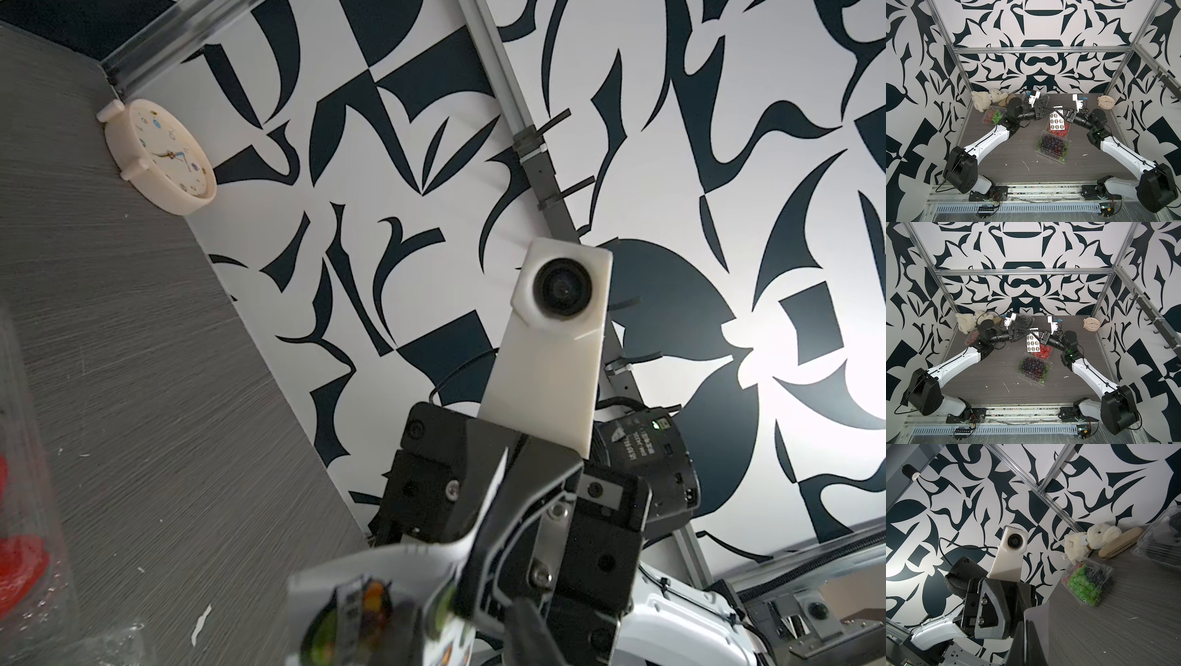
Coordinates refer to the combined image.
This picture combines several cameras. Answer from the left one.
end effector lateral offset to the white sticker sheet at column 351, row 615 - Left: 0.8 inches
